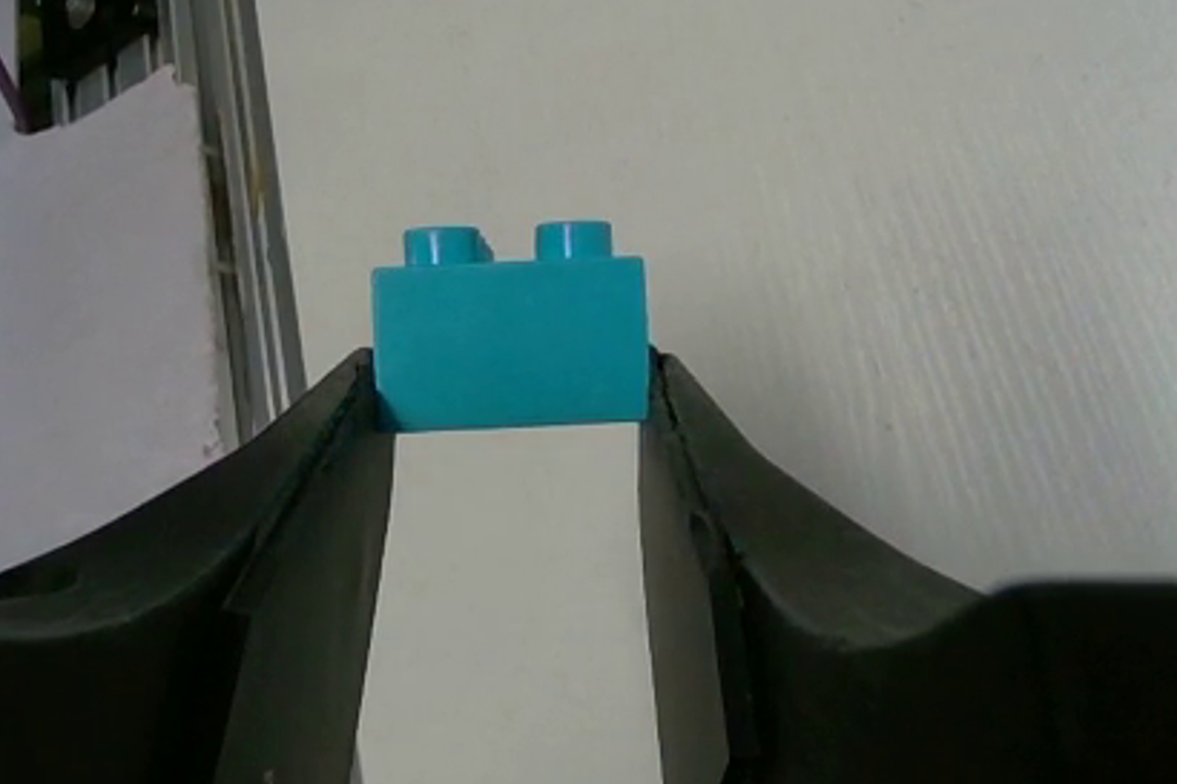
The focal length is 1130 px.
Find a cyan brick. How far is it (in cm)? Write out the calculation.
Location: (509, 337)
Edges: (375, 332), (648, 320)
Size in the image = √((648 − 375)² + (332 − 320)²) = 273 px
Actual size ≈ 3.1 cm
Distance from the camera = focal length × actual size ÷ size in the image = 1130 × 3.1 ÷ 273 = 12.8 cm
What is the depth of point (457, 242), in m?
0.136
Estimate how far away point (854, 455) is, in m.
0.286
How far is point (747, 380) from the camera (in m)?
0.306
